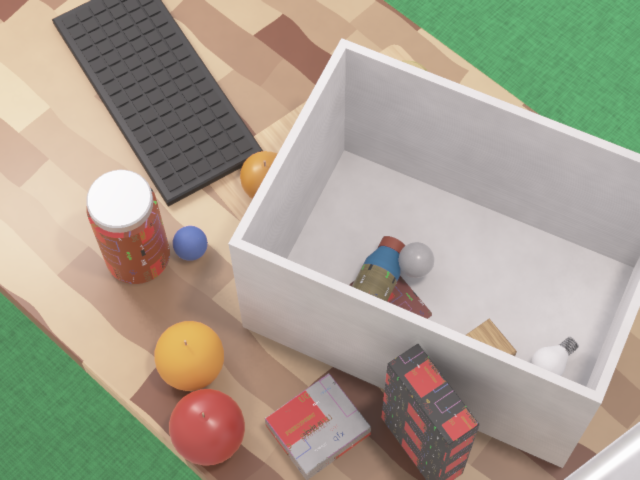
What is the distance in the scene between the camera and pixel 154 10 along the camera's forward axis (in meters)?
1.61

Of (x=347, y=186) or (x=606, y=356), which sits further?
(x=347, y=186)

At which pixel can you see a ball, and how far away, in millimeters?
(416,260), 1420 millimeters

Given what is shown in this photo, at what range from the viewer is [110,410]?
236.5cm

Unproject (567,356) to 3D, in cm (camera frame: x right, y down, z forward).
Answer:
(26.8, 12.6, 140.5)

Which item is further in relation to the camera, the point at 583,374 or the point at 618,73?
the point at 618,73

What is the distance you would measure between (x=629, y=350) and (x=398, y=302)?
0.26m

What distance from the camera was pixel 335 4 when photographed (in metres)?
1.64

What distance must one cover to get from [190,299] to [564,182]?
17.10 inches

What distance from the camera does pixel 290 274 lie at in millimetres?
1249

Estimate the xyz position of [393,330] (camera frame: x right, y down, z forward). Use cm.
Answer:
(7.1, 8.7, 125.5)

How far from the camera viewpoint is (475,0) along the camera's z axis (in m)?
2.74

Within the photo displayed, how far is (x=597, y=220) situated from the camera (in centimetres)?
142.0

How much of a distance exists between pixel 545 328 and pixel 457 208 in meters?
0.17

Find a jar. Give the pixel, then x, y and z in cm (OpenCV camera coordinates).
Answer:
(128, 226), at (-19.8, -1.4, 134.5)

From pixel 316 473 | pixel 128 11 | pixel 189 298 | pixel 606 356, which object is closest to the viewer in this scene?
pixel 606 356

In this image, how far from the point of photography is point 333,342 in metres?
1.36

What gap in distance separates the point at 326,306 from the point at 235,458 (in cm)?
22.2

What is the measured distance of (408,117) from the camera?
4.628 feet
